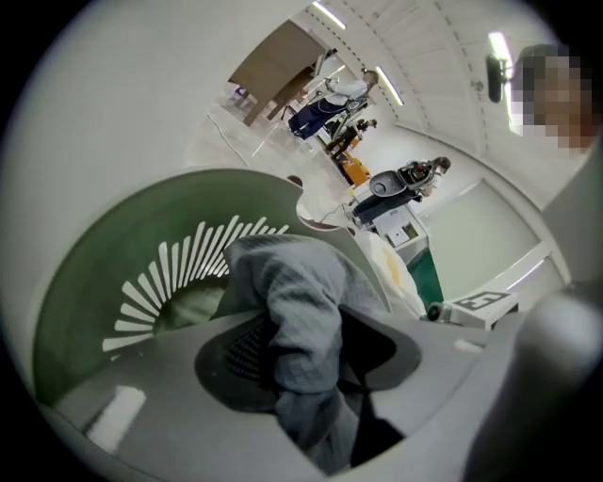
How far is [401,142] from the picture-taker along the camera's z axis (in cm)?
321.6

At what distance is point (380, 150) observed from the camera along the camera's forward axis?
3.719 m

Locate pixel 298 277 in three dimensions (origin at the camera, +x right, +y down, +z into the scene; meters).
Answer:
(-0.004, 0.023, 0.081)

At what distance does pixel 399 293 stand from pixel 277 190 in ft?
2.881

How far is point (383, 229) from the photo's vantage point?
202.0 cm

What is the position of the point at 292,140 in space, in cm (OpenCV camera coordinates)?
(-14.7, -119.1, 151.8)

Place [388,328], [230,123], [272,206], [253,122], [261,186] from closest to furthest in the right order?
[388,328], [261,186], [272,206], [230,123], [253,122]

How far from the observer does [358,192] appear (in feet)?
9.841

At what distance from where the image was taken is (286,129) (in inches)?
64.37

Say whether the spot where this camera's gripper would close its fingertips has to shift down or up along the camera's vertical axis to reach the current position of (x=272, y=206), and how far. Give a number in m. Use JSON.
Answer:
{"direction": "up", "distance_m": 0.091}

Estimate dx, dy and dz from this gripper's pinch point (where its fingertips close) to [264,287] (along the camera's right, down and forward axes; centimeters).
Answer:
(-3.5, -2.1, -2.0)

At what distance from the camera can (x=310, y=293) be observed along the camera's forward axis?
0.076m

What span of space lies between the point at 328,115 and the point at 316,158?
2.136 feet

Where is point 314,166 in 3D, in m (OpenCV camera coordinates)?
(0.115, -0.874, 1.595)

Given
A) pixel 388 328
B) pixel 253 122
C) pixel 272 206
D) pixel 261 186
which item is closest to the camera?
pixel 388 328

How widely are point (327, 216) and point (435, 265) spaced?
1230 mm

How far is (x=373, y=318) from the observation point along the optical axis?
6.3 centimetres

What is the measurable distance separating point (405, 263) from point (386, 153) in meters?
3.419

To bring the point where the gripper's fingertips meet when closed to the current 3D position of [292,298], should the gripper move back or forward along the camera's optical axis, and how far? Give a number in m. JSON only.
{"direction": "back", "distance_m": 0.035}

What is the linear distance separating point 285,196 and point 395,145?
16.474 feet

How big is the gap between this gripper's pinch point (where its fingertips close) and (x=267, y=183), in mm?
114

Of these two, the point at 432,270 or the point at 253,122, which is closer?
the point at 253,122

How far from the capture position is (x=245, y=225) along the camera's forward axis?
0.548ft

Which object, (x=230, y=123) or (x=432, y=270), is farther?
(x=432, y=270)

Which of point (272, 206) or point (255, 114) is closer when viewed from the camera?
point (272, 206)

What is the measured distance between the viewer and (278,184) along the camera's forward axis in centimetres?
13.4

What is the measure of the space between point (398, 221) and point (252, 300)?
2.322 meters
